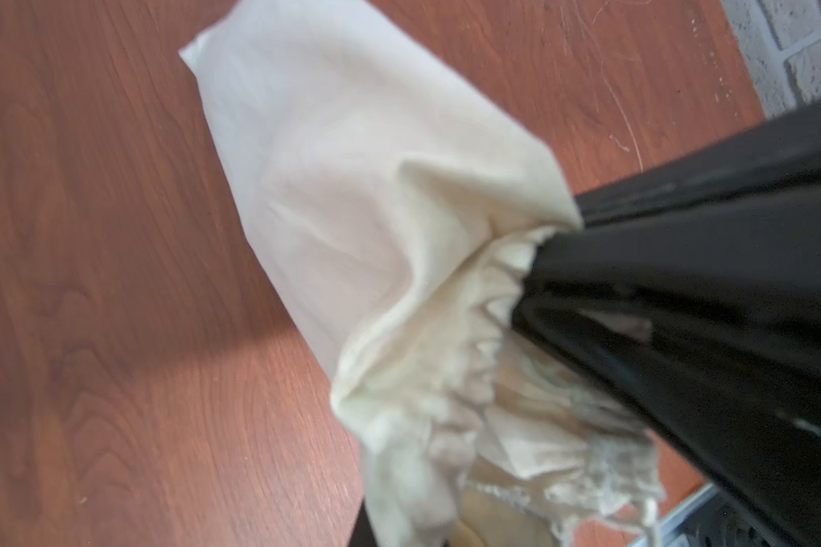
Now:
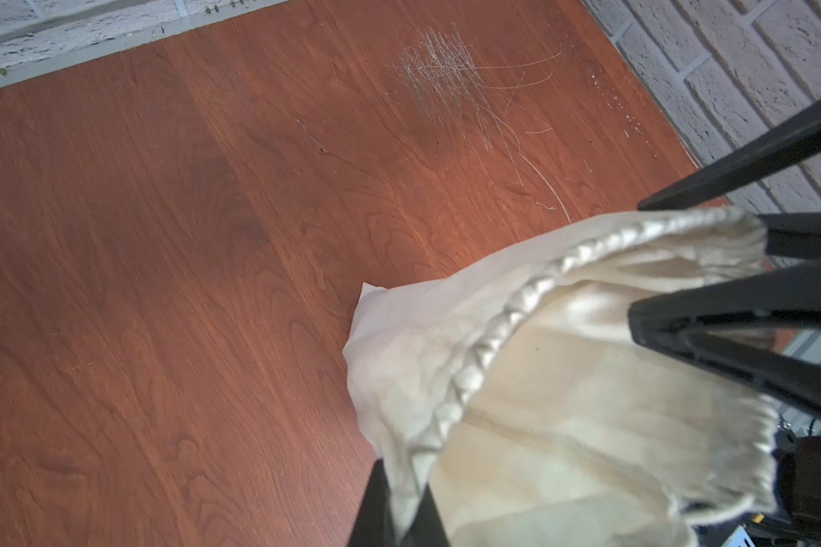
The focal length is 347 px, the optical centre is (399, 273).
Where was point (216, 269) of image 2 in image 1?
[180, 69]
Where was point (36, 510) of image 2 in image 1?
out of view
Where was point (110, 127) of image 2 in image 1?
out of view
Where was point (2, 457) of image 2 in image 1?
out of view
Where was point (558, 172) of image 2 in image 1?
[639, 112]
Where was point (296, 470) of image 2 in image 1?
[239, 377]
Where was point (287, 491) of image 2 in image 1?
[219, 404]
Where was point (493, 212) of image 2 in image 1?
[558, 129]
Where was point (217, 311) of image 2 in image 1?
[170, 126]
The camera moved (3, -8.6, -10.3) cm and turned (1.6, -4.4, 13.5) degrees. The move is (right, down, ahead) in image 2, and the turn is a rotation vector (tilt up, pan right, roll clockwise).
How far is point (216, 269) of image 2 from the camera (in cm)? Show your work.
In image 1: (180, 69)
Lens distortion: small, but non-square pixels can throw off triangulation
Depth by eye ≈ 36.1 cm
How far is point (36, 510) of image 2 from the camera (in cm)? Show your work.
In image 1: out of view, so can't triangulate
Depth by eye ≈ 29.0 cm
